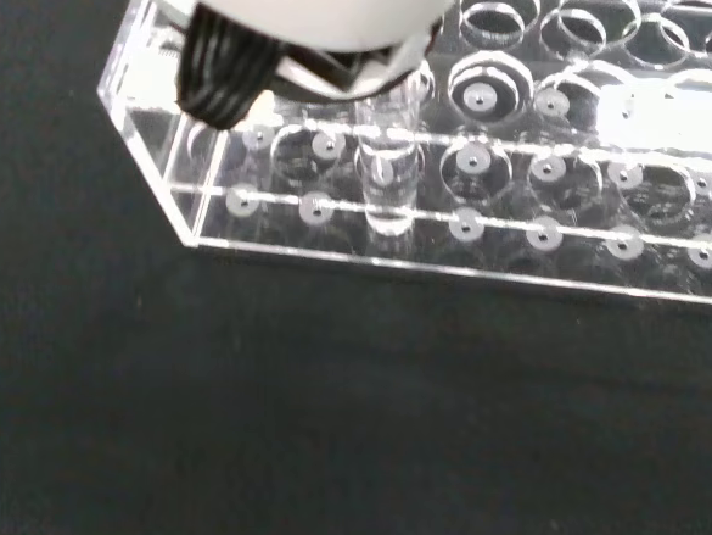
Of the surface at (237, 523) and the surface at (231, 260), the more distant from the viewpoint is the surface at (231, 260).
The distance from the camera to the test tube located at (387, 183) is 22 centimetres.
A string stretched from the test tube located at (387, 183) to the surface at (203, 354) would measure 8 centimetres.
Between the surface at (231, 260) and the surface at (607, 301), the distance is 12 centimetres.
